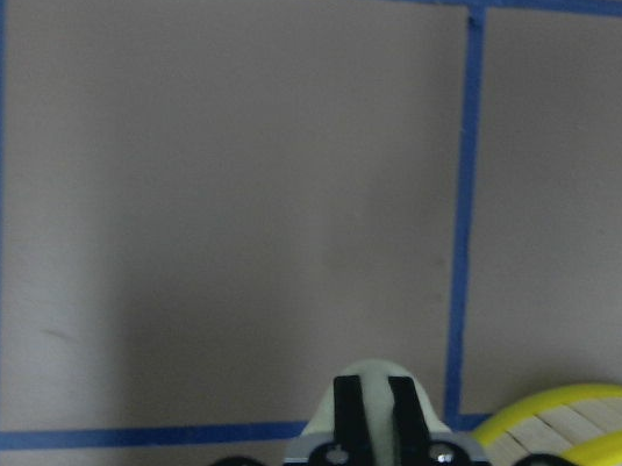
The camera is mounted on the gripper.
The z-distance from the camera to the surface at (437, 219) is 0.291 metres.
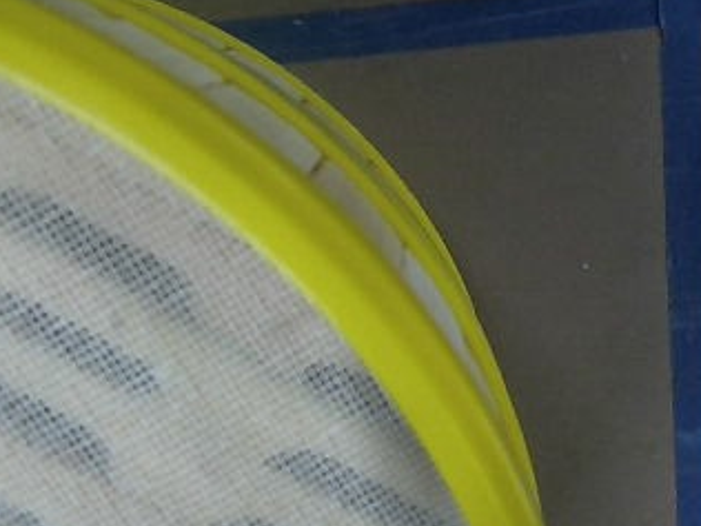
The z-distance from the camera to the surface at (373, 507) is 0.156 metres.
